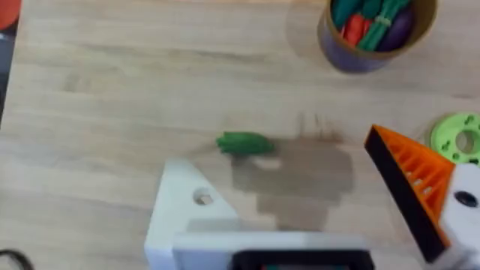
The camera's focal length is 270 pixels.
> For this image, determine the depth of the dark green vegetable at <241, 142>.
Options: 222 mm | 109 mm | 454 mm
454 mm
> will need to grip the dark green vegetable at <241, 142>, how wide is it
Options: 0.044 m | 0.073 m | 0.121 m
0.044 m
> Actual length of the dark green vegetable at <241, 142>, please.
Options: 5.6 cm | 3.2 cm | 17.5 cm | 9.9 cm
9.9 cm
